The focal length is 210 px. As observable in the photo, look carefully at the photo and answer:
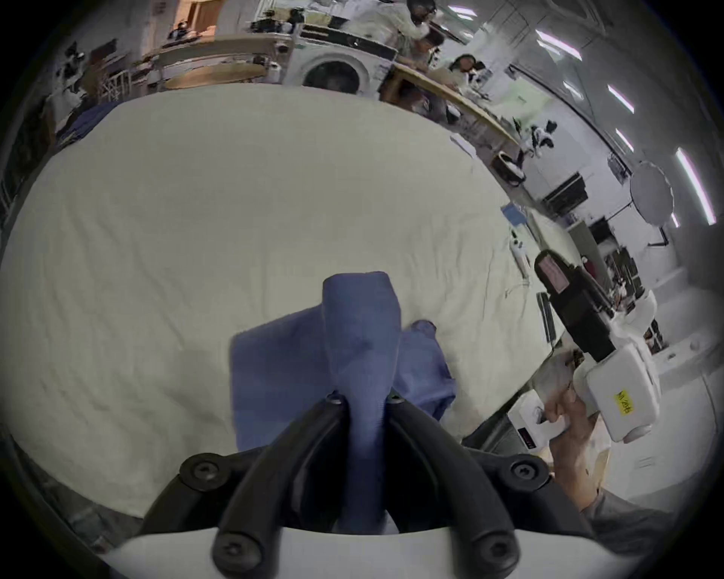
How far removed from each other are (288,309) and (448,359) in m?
0.247

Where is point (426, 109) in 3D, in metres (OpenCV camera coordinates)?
(0.779, -2.203, 1.934)

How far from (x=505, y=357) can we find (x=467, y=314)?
138 mm

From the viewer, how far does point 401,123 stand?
25.69 inches

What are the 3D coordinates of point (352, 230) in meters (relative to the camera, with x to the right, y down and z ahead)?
(-0.016, -0.094, 0.329)

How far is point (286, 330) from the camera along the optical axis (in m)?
0.230

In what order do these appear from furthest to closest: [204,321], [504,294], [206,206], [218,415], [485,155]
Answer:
[485,155] > [504,294] > [206,206] > [204,321] > [218,415]

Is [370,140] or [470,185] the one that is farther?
[470,185]

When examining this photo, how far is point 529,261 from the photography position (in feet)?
1.953

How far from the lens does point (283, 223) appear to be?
286 millimetres

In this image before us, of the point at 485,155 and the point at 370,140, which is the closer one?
the point at 370,140

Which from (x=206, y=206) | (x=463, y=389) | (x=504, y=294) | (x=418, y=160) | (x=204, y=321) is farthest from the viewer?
(x=418, y=160)

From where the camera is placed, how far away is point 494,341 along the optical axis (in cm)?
36.9

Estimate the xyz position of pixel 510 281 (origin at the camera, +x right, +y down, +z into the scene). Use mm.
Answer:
(390, -22, 478)

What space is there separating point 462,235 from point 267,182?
1.380 feet

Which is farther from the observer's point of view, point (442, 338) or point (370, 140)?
point (370, 140)

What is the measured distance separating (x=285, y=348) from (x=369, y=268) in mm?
163

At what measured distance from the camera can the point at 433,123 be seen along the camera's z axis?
2.763 feet

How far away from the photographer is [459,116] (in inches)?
117.78

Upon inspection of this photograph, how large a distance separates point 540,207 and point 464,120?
2.568 metres

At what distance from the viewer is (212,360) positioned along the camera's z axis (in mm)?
187

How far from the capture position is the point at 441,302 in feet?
1.134

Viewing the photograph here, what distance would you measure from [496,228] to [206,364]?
2.445 feet
